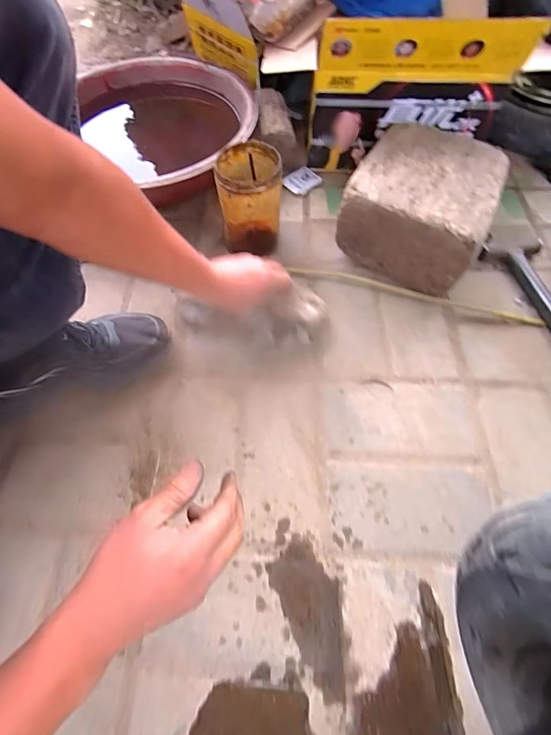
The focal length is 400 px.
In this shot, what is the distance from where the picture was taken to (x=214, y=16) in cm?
61.5

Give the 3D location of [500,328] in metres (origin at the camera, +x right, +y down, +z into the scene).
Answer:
(0.326, -0.072, 0.620)

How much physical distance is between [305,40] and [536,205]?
1.715 ft

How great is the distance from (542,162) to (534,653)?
83.4cm

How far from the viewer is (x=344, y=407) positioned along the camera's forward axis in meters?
0.565

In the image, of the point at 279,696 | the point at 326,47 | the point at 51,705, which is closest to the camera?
the point at 51,705

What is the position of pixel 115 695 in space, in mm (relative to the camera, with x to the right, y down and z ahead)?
(-159, 298, 460)

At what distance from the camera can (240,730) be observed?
46.2 cm

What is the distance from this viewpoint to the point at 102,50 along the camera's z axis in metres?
0.944

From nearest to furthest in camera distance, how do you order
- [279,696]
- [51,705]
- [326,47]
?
[51,705]
[279,696]
[326,47]

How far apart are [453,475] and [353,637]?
20.3cm

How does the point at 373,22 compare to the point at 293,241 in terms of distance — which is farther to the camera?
the point at 293,241

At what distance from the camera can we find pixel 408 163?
1.876 feet

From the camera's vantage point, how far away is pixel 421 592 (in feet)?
1.655

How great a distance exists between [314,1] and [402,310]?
571 millimetres

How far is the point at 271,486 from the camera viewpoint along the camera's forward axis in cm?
53.4

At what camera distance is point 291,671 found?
474 mm

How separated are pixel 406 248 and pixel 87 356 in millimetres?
459

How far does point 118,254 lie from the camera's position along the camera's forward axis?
0.337 m

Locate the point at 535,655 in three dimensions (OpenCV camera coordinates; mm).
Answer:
(157, 165, 312)

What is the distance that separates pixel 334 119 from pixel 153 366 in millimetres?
528

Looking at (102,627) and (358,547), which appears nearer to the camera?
(102,627)
